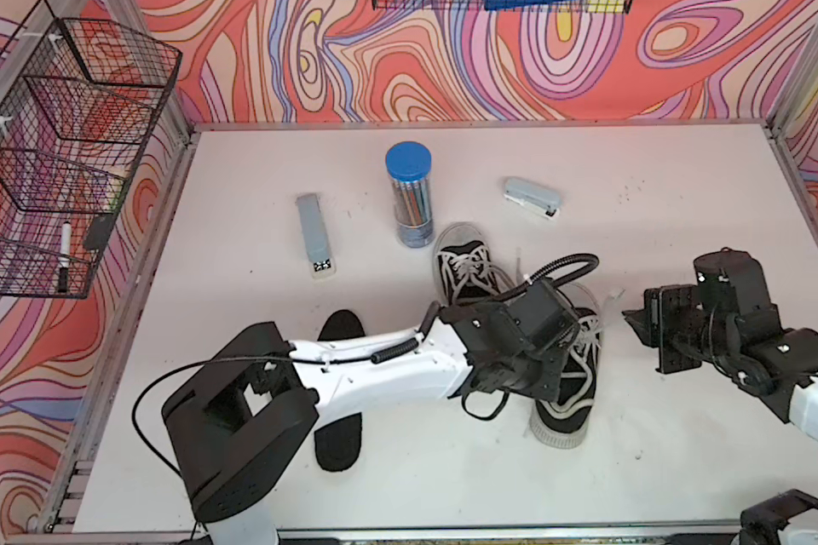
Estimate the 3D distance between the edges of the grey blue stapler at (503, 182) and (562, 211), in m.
0.114
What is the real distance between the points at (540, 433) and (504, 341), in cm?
23.9
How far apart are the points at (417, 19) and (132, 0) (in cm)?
46.9
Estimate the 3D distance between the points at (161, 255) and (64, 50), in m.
0.365
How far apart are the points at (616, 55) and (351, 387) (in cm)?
86.5
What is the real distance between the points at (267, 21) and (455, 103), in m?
0.381
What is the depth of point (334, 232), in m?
1.069
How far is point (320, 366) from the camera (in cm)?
48.9
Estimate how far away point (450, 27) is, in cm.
111.4
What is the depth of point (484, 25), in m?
1.101
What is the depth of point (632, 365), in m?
0.907
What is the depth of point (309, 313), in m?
0.972
